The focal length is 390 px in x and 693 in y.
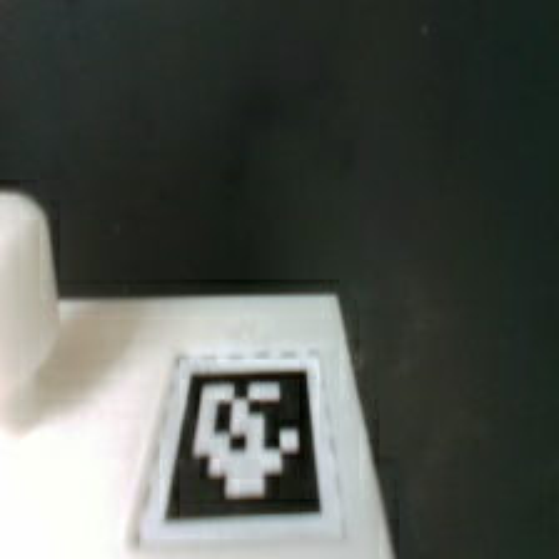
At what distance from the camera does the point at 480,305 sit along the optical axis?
5.51 inches

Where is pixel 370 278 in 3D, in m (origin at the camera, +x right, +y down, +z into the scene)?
(0.030, 0.001, 0.136)

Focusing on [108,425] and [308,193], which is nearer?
[108,425]

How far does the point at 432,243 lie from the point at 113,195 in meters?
0.106

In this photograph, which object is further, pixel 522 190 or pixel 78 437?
pixel 522 190

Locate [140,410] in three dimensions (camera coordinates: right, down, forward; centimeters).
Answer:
(-2.7, 1.4, 7.5)

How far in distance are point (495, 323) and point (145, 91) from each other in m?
0.126

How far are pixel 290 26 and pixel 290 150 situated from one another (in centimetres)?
2.1

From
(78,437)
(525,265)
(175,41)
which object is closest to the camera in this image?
(78,437)

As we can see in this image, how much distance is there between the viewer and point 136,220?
128mm

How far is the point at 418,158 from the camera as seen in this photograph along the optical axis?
12.7cm

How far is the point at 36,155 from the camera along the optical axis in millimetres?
123

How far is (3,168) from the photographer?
123 mm

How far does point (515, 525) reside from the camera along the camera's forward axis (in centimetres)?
16.3

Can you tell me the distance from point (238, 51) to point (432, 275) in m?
0.078

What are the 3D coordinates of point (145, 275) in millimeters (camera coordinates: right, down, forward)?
(-46, 0, 133)

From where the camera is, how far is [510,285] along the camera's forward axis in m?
0.139

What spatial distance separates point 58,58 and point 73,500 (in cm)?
8.4

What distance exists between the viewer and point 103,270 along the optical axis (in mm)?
132

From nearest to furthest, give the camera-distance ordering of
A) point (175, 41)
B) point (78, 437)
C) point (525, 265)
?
point (78, 437) → point (175, 41) → point (525, 265)

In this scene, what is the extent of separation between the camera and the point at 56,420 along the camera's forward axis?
0.074 meters

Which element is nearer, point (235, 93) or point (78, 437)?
point (78, 437)
